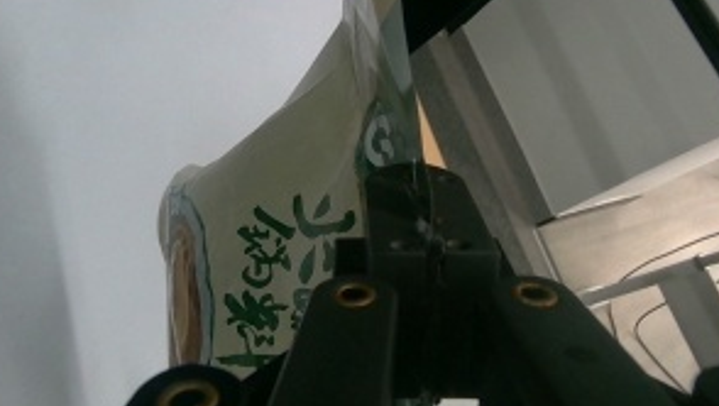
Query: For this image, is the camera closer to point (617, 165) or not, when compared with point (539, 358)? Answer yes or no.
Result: No
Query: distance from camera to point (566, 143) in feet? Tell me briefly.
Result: Looks like 5.6 ft.
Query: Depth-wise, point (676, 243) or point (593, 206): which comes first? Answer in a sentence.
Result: Point (593, 206) is the nearer one.
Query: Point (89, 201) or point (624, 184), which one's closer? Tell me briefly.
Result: Should be point (89, 201).
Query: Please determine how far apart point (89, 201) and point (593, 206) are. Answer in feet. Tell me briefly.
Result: Estimated: 6.1 ft.
